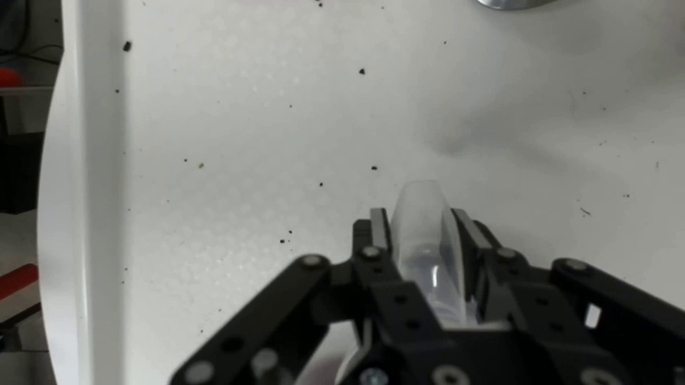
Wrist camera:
Q: What distance is there between pixel x=670, y=231 and pixel x=285, y=70?
A) 22.0 cm
B) 41.3 cm
A: A) 22.0 cm
Q: Pixel x=323, y=153 — depth?
A) 23.0 cm
B) 47.0 cm
A: A) 23.0 cm
Q: What's the camera depth reading for pixel x=310, y=106?
A) 22.5 cm
B) 12.6 cm
A: A) 22.5 cm
Q: Roughly how far is pixel x=64, y=338 from pixel x=323, y=153 in the actual scene?
A) 18.9 cm
B) 12.8 cm
C) 41.7 cm
D) 28.1 cm
A: D) 28.1 cm
Q: State how much farther from the camera pixel x=285, y=70 is than pixel x=560, y=36.
A) 3.3 cm
B) 5.0 cm
C) 2.2 cm
A: A) 3.3 cm
Q: how far is pixel x=84, y=366 from pixel x=310, y=106 in real life
A) 78.3 cm
B) 54.0 cm
C) 37.3 cm
D) 25.8 cm
A: D) 25.8 cm
Q: i need the depth for pixel x=84, y=366
A) 13.6 cm
B) 6.4 cm
C) 29.2 cm
A: C) 29.2 cm
Q: Which one's further back, pixel x=670, y=231 or pixel x=64, y=338?
A) pixel x=670, y=231
B) pixel x=64, y=338
A: B) pixel x=64, y=338
